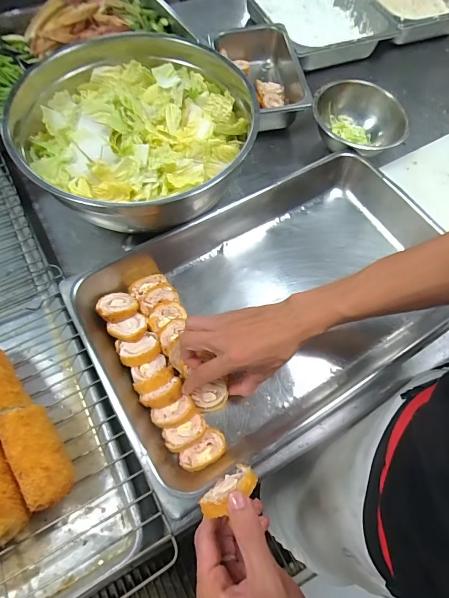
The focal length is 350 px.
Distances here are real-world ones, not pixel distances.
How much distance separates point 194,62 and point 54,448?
2.027 ft

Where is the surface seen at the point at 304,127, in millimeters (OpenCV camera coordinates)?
(157, -338, 694)

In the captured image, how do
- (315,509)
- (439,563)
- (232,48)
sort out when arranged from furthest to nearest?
(232,48), (315,509), (439,563)

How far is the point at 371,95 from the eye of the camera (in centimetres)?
65.7

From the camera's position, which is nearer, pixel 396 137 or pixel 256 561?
pixel 256 561

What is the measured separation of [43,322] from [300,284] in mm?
382

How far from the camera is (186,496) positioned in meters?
0.370

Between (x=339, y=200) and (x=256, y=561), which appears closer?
(x=256, y=561)

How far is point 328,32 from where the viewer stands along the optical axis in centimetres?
89.4

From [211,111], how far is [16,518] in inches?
22.83

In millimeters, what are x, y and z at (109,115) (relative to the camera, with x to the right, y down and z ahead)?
(-175, -280, 538)

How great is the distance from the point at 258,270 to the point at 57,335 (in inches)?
12.09

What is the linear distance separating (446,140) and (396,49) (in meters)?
0.317

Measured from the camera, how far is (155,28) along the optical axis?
0.757 metres

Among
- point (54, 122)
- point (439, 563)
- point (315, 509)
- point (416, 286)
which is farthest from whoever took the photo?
point (54, 122)

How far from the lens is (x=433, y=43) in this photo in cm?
87.8

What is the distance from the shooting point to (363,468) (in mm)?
400

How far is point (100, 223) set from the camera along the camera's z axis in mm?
504

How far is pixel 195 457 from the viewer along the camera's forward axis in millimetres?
425

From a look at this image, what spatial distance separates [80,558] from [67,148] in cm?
52.2

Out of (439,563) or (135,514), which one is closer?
(439,563)

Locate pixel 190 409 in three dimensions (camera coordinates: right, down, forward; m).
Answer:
(-0.042, 0.135, 0.432)

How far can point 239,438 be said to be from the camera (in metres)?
0.447
